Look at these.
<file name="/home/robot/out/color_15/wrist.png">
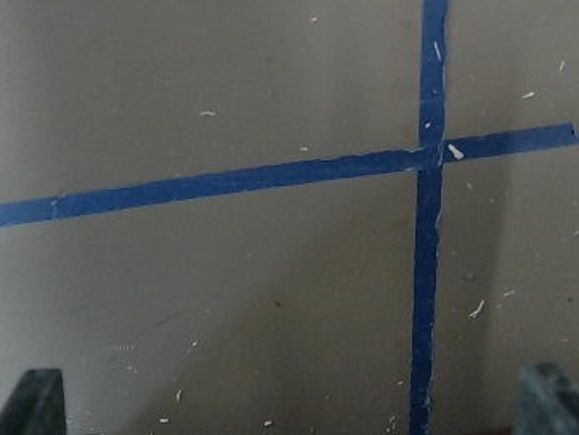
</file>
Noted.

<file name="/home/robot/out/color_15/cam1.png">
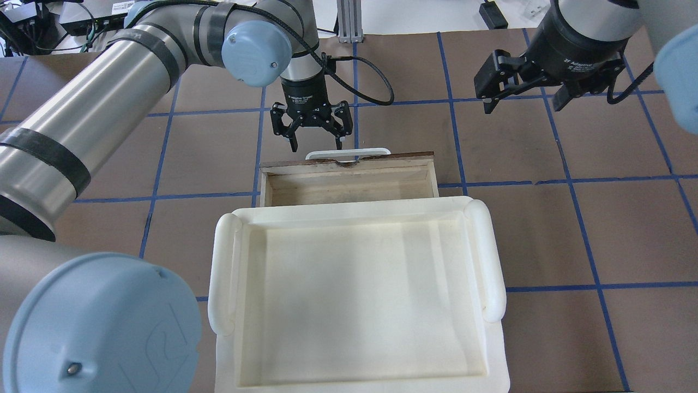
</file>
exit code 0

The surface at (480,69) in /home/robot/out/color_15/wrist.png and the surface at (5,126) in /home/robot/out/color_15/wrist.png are 17 centimeters apart.
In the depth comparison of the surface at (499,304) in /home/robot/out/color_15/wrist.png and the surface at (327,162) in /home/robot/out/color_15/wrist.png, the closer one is the surface at (327,162) in /home/robot/out/color_15/wrist.png.
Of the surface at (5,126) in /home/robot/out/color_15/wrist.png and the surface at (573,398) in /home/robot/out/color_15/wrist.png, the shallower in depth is the surface at (573,398) in /home/robot/out/color_15/wrist.png.
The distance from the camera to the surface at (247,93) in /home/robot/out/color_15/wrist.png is 26 centimeters.
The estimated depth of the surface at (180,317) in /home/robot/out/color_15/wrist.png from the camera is 31 centimeters.
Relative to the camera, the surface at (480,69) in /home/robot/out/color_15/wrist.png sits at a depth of 27 centimeters.
